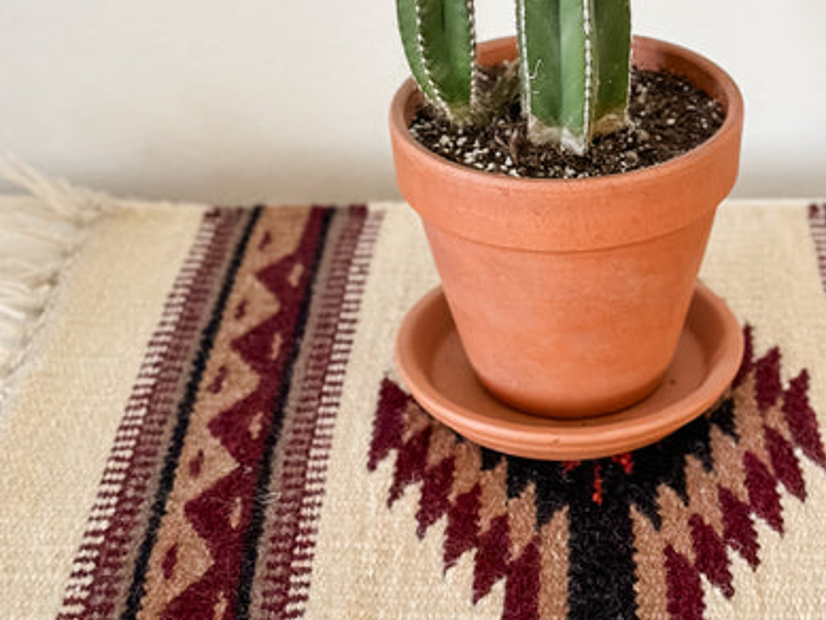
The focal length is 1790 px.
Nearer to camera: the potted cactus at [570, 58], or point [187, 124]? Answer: It's the potted cactus at [570, 58].
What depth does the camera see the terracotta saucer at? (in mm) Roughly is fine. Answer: The terracotta saucer sits about 753 mm away.
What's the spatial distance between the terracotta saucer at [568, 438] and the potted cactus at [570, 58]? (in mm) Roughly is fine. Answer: Roughly 161 mm in a straight line.
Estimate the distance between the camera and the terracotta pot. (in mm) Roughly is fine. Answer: The depth is 734 mm.
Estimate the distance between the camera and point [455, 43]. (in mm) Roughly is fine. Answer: The depth is 764 mm.
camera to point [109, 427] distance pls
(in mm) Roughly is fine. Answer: Estimated at 799 mm.
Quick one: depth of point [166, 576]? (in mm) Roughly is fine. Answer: About 718 mm from the camera.
